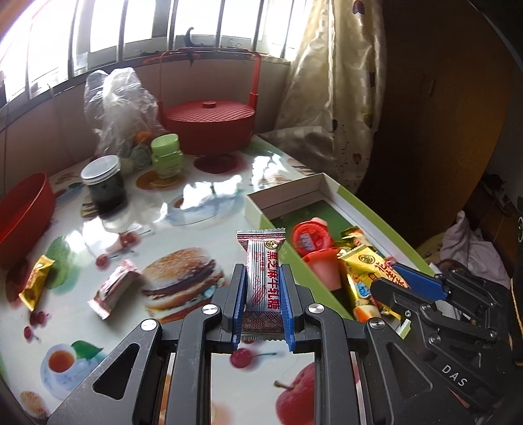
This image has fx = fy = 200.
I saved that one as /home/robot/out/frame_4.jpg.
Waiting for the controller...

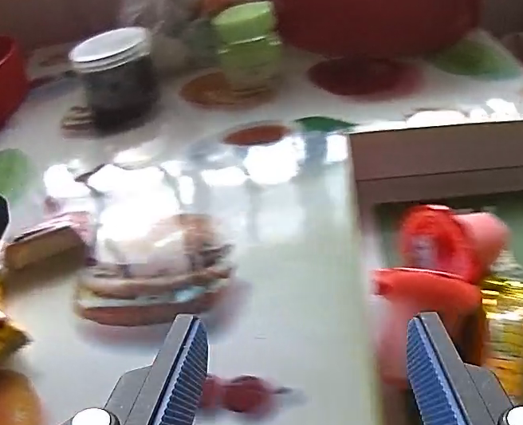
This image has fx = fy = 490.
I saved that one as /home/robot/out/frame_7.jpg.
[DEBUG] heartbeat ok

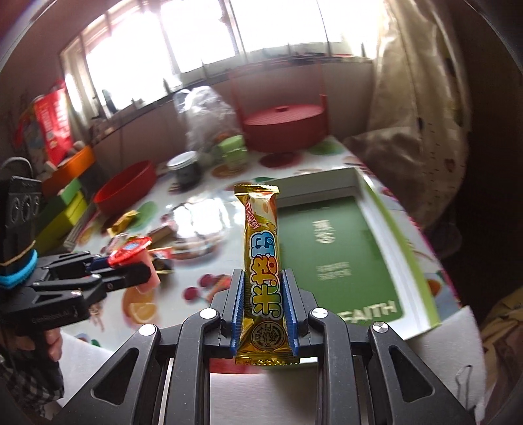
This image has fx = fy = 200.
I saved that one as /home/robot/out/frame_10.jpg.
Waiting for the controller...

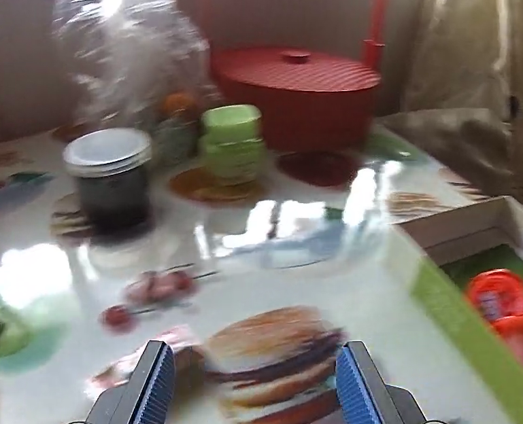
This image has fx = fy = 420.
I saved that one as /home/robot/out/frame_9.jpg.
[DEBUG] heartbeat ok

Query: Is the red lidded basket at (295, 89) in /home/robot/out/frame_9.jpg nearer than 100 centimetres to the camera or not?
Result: Yep.
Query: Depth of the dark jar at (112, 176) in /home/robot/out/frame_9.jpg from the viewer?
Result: Approximately 32.1 centimetres.
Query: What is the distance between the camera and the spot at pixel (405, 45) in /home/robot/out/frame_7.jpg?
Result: Somewhere near 42.4 centimetres.
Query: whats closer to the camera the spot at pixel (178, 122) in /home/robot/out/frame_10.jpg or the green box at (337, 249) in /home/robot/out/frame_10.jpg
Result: The green box at (337, 249) in /home/robot/out/frame_10.jpg, I think.
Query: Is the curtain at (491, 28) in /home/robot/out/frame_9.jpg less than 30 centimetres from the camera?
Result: Nope.
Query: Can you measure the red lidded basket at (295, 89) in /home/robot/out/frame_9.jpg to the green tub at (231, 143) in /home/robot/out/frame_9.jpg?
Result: Close to 10.5 centimetres.
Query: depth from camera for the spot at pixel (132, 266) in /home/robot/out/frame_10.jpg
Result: It's roughly 13.3 centimetres from the lens.
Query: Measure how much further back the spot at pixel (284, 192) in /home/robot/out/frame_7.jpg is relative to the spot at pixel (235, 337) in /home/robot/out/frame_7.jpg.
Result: by 7.5 centimetres
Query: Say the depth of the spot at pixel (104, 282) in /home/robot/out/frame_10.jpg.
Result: Somewhere near 10.8 centimetres.
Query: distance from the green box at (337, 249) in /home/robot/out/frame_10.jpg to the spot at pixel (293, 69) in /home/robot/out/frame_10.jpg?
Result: Around 59.1 centimetres.
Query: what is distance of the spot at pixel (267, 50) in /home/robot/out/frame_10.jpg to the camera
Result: 50.2 centimetres, roughly.
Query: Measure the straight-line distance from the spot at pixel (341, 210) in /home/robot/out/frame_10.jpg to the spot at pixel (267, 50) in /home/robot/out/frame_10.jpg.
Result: Looks like 62.7 centimetres.
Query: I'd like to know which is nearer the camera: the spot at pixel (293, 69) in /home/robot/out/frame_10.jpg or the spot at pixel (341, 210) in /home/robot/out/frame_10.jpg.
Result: Going with the spot at pixel (341, 210) in /home/robot/out/frame_10.jpg.
